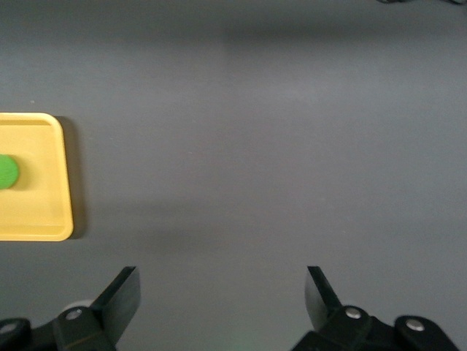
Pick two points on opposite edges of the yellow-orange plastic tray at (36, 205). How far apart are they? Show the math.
True span ≈ 26.3 cm
Opposite edges: (36, 113), (36, 240)
Span in the image = 240 - 113 = 127 px
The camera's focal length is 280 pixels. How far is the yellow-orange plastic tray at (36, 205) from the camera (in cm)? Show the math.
Depth = focal length × true span / span in the image = 280 × 26.3 / 127 = 58.0 cm
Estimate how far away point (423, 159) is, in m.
0.575
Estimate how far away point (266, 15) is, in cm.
52.9
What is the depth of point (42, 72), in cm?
55.3
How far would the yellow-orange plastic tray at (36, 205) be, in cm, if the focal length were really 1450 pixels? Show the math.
Depth = focal length × true span / span in the image = 1450 × 26.3 / 127 = 300.3 cm
